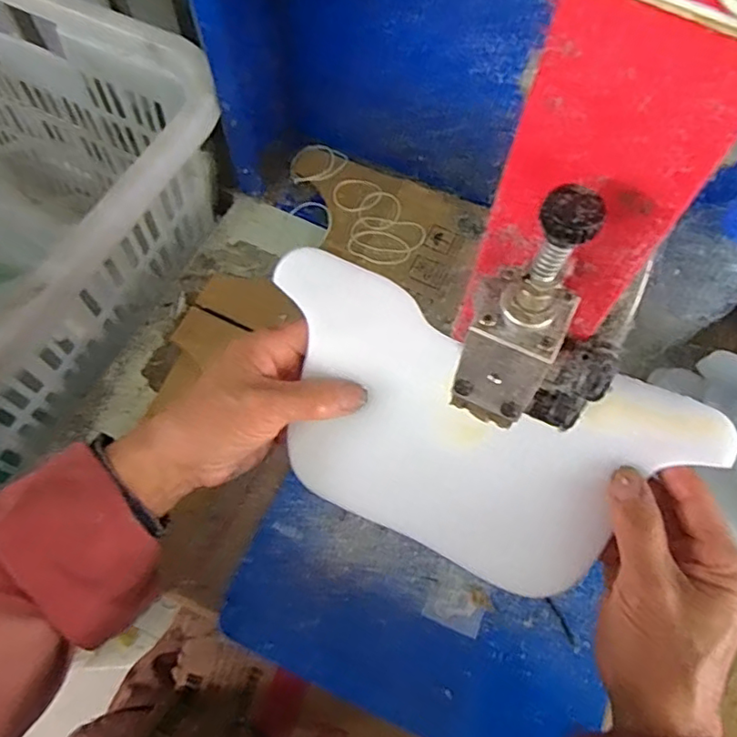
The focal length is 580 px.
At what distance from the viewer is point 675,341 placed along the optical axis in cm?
54.6

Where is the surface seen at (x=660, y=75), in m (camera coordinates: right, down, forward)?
(0.077, -0.077, 0.152)

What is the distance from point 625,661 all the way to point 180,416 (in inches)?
10.32

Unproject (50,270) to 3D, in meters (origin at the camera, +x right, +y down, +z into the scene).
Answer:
(-0.256, -0.079, 0.468)

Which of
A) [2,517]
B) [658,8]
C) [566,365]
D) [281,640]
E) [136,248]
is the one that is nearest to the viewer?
[658,8]

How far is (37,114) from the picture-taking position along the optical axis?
32.31 inches

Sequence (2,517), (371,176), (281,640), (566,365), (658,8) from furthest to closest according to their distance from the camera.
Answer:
(371,176), (281,640), (2,517), (566,365), (658,8)

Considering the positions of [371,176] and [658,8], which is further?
[371,176]

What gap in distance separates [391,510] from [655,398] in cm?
16.0

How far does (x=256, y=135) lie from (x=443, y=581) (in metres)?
0.478

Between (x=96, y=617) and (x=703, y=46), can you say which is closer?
(x=703, y=46)

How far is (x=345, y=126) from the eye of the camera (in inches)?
25.87

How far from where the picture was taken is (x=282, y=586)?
0.478m

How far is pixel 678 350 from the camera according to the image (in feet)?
1.872

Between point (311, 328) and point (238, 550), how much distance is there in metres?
0.244

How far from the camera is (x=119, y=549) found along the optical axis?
322 mm

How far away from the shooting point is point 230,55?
51.8 cm

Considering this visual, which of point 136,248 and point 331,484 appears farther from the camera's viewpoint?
point 136,248

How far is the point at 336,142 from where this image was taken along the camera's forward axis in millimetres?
680

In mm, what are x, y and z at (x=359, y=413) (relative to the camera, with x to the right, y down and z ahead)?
(-5, 27, 352)

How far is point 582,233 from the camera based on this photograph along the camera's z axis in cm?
17.5

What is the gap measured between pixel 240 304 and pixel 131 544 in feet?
1.105

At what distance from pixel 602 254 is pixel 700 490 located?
17.0 centimetres
